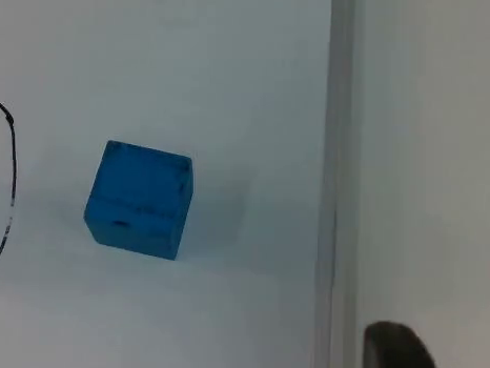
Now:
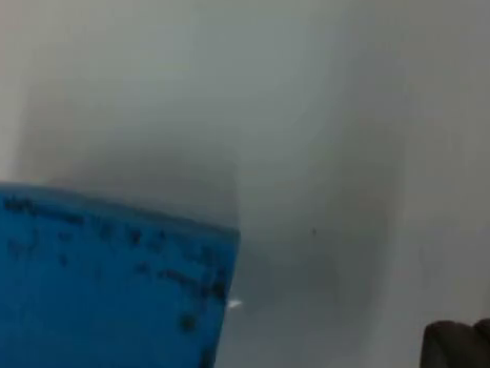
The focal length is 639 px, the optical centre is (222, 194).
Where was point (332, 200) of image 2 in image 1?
[234, 180]
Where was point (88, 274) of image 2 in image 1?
[152, 165]
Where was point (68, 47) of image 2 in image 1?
[135, 126]
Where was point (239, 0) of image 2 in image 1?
[200, 112]
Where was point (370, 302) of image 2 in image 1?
[247, 217]
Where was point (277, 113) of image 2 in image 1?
[213, 150]
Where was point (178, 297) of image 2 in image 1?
[178, 172]
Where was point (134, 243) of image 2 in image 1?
[166, 157]
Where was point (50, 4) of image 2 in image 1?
[129, 112]
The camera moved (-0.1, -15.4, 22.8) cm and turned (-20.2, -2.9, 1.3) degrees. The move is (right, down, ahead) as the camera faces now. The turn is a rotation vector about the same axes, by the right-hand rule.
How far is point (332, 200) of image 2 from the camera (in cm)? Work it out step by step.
In image 1: (234, 180)
Lens distortion: small
Without the rotation = (234, 180) rotated by (20.2, 2.9, -1.3) degrees = (266, -58)
Parallax in y = -58 - 200 = -258 px
Pixels from centre = -58 - 194 = -252 px
Depth = (focal length * move down - pixels from centre * move ahead) / parallax = (639 * (-15.4) - (-252) * 22.8) / (-258) = (-9840.6 - (-5745.6)) / (-258) = -4095 / (-258) = 15.9 cm
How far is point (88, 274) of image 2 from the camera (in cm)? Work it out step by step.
In image 1: (152, 165)
Lens distortion: small
Without the rotation = (152, 165) rotated by (20.2, 2.9, -1.3) degrees = (177, -72)
Parallax in y = -72 - 274 = -346 px
Pixels from centre = -72 - 194 = -266 px
Depth = (focal length * move down - pixels from centre * move ahead) / parallax = (639 * (-15.4) - (-266) * 22.8) / (-346) = (-9840.6 - (-6064.8)) / (-346) = -3775.8 / (-346) = 10.9 cm
